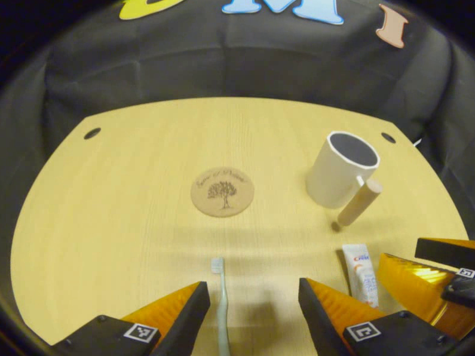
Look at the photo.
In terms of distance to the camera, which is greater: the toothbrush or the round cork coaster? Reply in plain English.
Of the toothbrush and the round cork coaster, the more remote from the camera is the round cork coaster.

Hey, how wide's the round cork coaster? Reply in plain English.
The real width of the round cork coaster is roughly 9.8 centimetres.

